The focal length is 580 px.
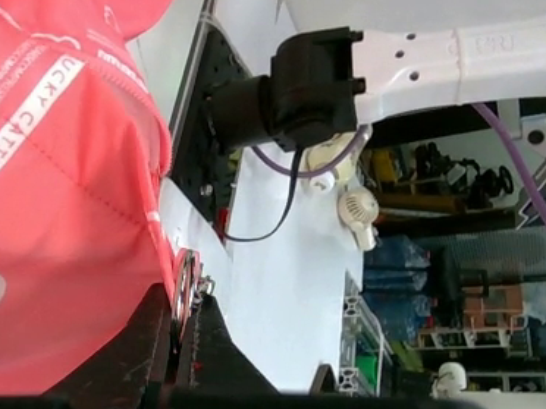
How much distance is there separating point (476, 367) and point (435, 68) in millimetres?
5859

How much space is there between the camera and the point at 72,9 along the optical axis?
0.300 metres

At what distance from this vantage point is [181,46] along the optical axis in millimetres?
540

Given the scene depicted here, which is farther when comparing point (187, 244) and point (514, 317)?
point (514, 317)

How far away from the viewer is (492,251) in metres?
4.303

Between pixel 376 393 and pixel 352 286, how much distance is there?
17.8cm

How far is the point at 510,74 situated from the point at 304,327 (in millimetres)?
412

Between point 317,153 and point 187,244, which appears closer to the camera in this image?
point 187,244

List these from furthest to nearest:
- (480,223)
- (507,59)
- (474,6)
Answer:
(480,223)
(474,6)
(507,59)

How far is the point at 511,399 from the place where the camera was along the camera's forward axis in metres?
1.014

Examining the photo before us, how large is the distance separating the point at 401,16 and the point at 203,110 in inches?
14.85

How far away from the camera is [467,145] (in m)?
5.179

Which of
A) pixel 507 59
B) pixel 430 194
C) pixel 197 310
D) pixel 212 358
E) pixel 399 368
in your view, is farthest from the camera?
pixel 430 194

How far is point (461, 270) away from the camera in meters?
4.378

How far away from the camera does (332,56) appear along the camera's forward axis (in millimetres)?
483

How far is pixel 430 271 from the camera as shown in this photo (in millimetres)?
4027

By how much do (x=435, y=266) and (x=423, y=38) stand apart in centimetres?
373.0

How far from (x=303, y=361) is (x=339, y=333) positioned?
171 mm

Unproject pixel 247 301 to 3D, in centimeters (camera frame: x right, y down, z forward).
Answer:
(-2.7, 10.1, 59.5)

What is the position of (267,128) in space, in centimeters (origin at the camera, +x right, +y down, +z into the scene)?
(-0.6, -6.8, 52.4)

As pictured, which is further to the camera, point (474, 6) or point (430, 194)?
point (430, 194)

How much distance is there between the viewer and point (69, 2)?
0.988 feet

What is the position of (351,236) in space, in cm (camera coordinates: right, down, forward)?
(13.3, 5.7, 101.6)
